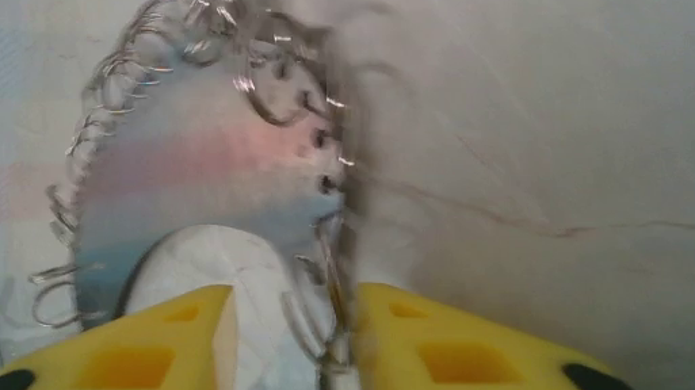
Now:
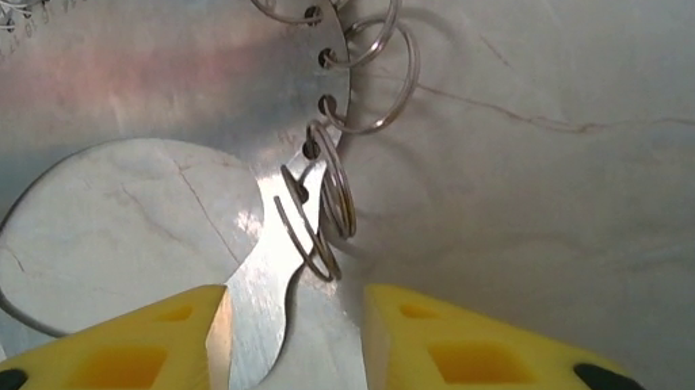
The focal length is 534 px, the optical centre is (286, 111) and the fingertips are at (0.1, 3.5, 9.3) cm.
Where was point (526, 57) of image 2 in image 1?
[503, 157]
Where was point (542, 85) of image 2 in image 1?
[522, 186]
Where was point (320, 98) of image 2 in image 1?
[325, 194]
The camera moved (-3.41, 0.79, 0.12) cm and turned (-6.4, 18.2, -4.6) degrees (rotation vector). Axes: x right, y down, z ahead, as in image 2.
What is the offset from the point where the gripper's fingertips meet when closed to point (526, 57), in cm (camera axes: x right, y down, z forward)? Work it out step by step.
In image 1: (503, 157)
Lens distortion: small
Corrected for the turn = (503, 157) rotated by (6.4, -18.2, 4.6) degrees = (320, 105)
Shift in x = 320 - 526 = -206 px
Pixels from centre = 320 - 286 = 34 px
Depth = (focal length × move right - pixels from centre × move ahead) / shift = (534 × (-3.41) - 34 × 0.12) / (-206) = (-1820.94 - 4.08) / (-206) = -1825.02 / (-206) = 8.9 cm
Right of the camera = (x - centre x) × depth / focal length = (526 - 286) × 8.9 / 534 = 4.0 cm
Down from the camera = (y - centre y) × depth / focal length = (57 - 111) × 8.9 / 534 = -0.9 cm
From the fingertips = (right, down, depth) - fingertips = (4.0, -0.9, 8.9) - (0.1, 3.5, 9.3) = (3.9, -4.4, -0.4) cm
Between the fingers? no
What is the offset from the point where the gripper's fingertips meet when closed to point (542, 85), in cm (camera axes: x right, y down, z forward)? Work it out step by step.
In image 1: (522, 186)
Lens distortion: small
Corrected for the turn = (522, 186) rotated by (6.4, -18.2, 4.6) degrees = (334, 132)
Shift in x = 334 - 542 = -208 px
Pixels from centre = 334 - 286 = 48 px
Depth = (focal length × move right - pixels from centre × move ahead) / shift = (534 × (-3.41) - 48 × 0.12) / (-208) = (-1820.94 - 5.76) / (-208) = -1826.7 / (-208) = 8.8 cm
Right of the camera = (x - centre x) × depth / focal length = (542 - 286) × 8.8 / 534 = 4.2 cm
Down from the camera = (y - centre y) × depth / focal length = (85 - 111) × 8.8 / 534 = -0.4 cm
From the fingertips = (right, down, depth) - fingertips = (4.2, -0.4, 8.8) - (0.1, 3.5, 9.3) = (4.1, -3.9, -0.5) cm
Between the fingers? no
